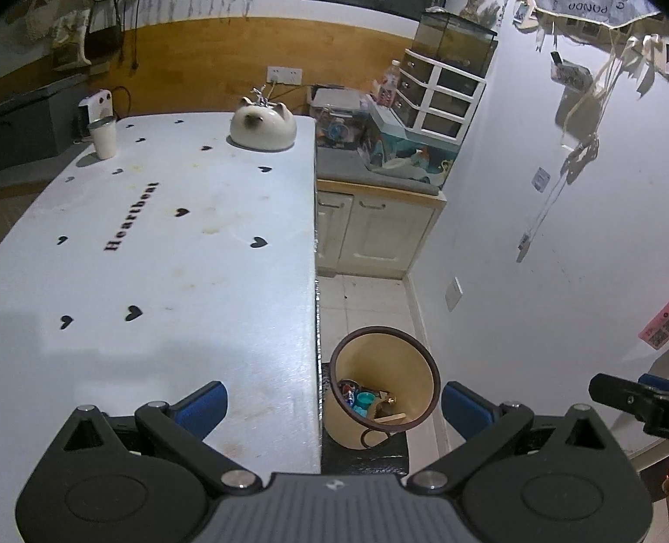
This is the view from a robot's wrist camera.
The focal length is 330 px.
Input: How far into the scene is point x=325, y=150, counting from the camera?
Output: 1.301 metres
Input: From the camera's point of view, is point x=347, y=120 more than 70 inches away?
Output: no
